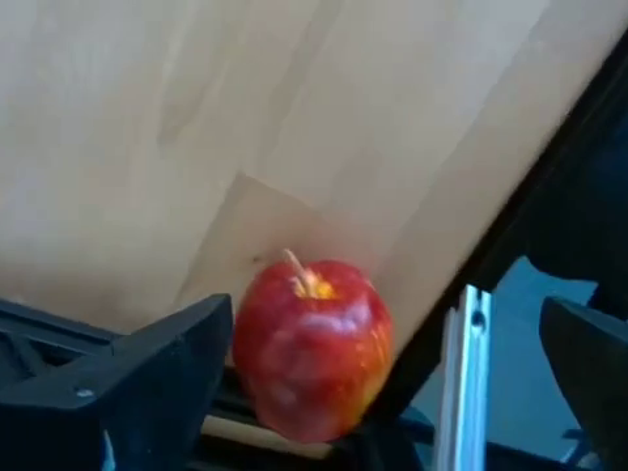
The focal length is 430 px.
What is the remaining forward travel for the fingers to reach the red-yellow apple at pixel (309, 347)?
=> About 6.1 cm, forward only.
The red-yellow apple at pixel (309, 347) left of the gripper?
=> yes
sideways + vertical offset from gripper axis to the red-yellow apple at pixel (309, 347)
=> Move 2.1 cm left and 5.2 cm down.
